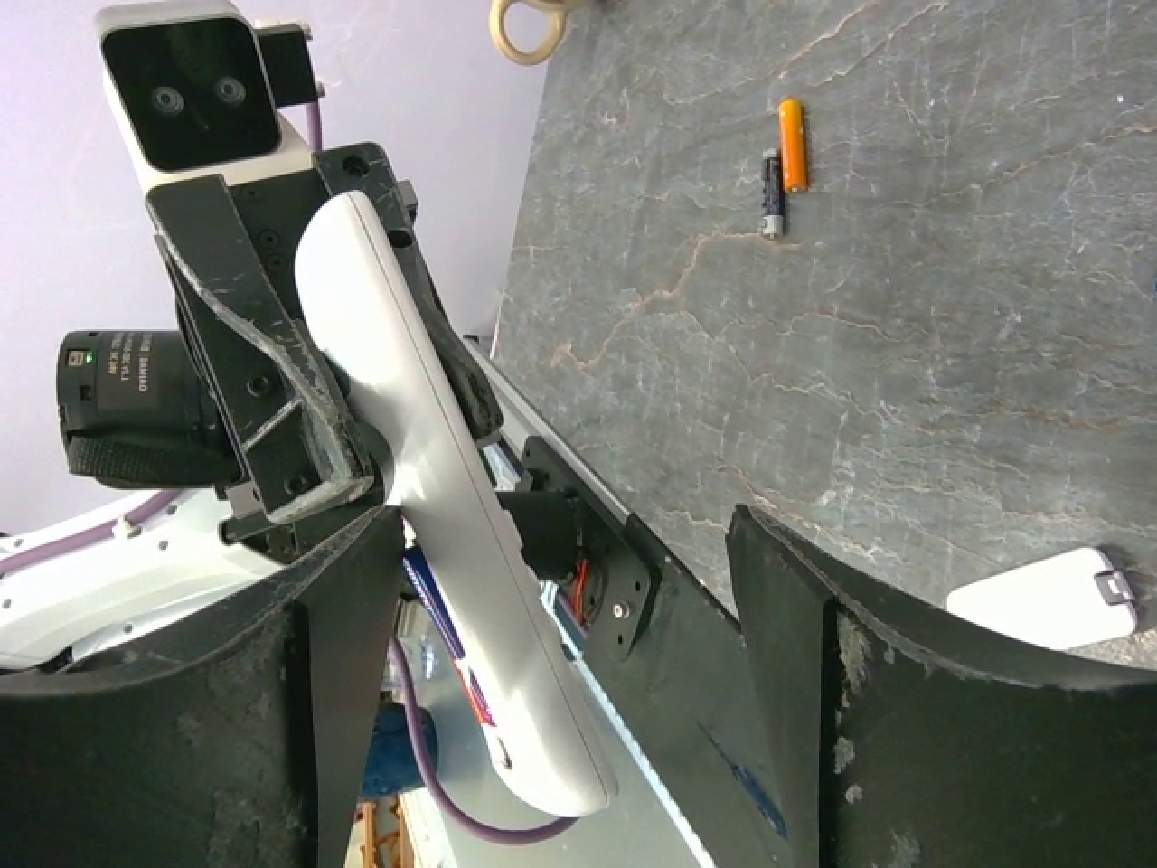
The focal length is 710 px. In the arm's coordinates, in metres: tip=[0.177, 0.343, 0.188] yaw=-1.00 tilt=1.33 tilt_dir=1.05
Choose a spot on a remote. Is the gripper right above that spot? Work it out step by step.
Remote: pixel (425, 452)
Where the gripper would land: (564, 521)
Offset right in the image ~ -0.004 m
Offset up in the image ~ 0.014 m
Image right, in the arm's axes = (cos(yaw), sin(yaw)) = (cos(-1.00), sin(-1.00)) = (0.540, -0.841)
Image up, in the arm's axes = (-sin(yaw), cos(yaw)) = (0.841, 0.540)
Move = offset right * image right + offset up * image up = -0.004 * (0.540, -0.841) + 0.014 * (0.841, 0.540) = (0.010, 0.011) m
Goal = tip + move = (0.177, 0.343) + (0.010, 0.011) = (0.187, 0.354) m
Length of the move = sqrt(0.010**2 + 0.011**2) = 0.015 m
Lined up (within 0.02 m)? 0.015 < 0.02, so yes
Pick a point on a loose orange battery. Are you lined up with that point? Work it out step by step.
Loose orange battery: pixel (790, 141)
Where the gripper would land: (564, 521)
Offset right in the image ~ -0.084 m, ignoring height (the point only appears right of the landing spot because of the viewpoint)
Offset up in the image ~ 0.179 m
Image right, in the arm's axes = (cos(yaw), sin(yaw)) = (cos(-1.00), sin(-1.00)) = (0.540, -0.841)
Image up, in the arm's axes = (-sin(yaw), cos(yaw)) = (0.841, 0.540)
Move = offset right * image right + offset up * image up = -0.084 * (0.540, -0.841) + 0.179 * (0.841, 0.540) = (0.105, 0.167) m
Goal = tip + move = (0.177, 0.343) + (0.105, 0.167) = (0.282, 0.510) m
Length of the move = sqrt(0.105**2 + 0.167**2) = 0.197 m
Lined up (within 0.02 m)? 0.197 >= 0.02, so no
